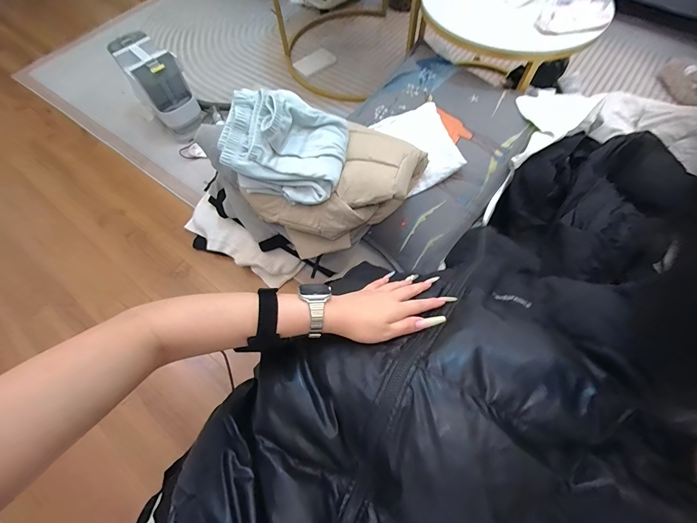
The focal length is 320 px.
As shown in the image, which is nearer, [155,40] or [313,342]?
[313,342]

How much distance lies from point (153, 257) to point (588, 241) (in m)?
1.22

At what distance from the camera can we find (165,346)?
0.31 metres

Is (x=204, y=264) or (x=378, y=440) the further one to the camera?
(x=204, y=264)

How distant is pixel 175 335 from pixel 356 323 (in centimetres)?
19.3

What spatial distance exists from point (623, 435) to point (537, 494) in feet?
0.37

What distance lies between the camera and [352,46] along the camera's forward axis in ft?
4.52

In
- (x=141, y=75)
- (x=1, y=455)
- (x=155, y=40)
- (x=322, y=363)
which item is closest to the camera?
(x=1, y=455)

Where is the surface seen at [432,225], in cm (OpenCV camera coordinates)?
(22.7, -9.5, 85.8)

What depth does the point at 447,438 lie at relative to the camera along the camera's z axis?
1.083ft

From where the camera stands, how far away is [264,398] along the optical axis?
0.40m

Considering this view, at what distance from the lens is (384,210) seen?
0.82 metres

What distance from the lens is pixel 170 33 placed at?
1.37 m

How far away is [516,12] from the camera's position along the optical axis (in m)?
0.89

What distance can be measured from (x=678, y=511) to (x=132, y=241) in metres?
1.27

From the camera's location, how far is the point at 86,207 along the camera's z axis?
3.671ft

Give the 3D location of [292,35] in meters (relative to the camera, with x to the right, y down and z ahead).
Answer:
(-0.264, -1.064, 1.504)

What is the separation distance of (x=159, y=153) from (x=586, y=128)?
1.33 metres

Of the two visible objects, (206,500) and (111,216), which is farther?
(111,216)

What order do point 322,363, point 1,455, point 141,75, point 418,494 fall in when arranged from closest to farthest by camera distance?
point 1,455 → point 418,494 → point 322,363 → point 141,75

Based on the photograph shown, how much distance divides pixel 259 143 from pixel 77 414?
0.56 metres

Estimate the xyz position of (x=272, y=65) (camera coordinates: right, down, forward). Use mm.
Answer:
(-346, -889, 1453)

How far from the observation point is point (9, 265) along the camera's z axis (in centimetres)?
105.1
